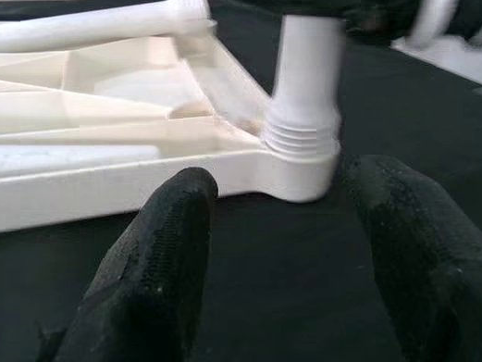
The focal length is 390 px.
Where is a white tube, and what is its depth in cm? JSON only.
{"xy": [181, 12], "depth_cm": 41.9}
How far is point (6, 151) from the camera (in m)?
0.235
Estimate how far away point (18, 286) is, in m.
0.202
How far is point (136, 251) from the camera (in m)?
0.066
